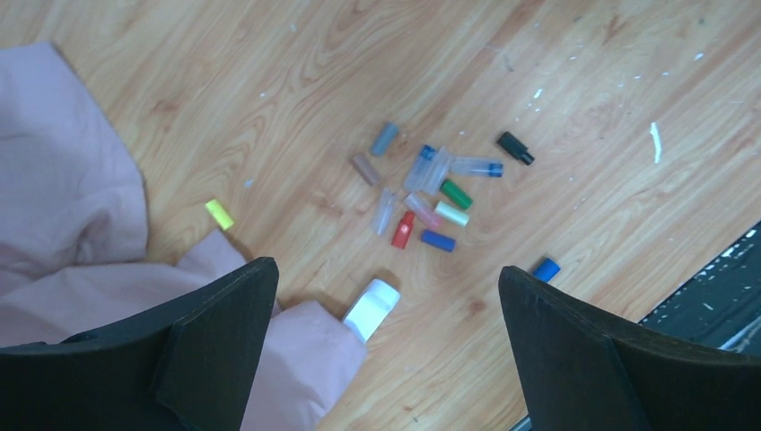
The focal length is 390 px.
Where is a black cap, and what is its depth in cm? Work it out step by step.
Location: (508, 141)
Opposite edges: (501, 136), (532, 162)
Apparent size = sqrt((532 - 501)**2 + (162 - 136)**2) = 40 px
Physical size ~ 3.5 cm
Distance from the camera = focal length * physical size / apparent size = 390 * 3.5 / 40 = 34.1 cm
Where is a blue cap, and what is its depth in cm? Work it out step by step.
Location: (432, 238)
Opposite edges: (421, 234), (454, 246)
Apparent size = sqrt((454 - 421)**2 + (246 - 234)**2) = 35 px
Physical size ~ 3.2 cm
Distance from the camera = focal length * physical size / apparent size = 390 * 3.2 / 35 = 35.7 cm
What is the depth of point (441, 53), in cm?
32.9
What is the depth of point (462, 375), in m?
0.382
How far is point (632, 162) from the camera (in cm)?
32.8
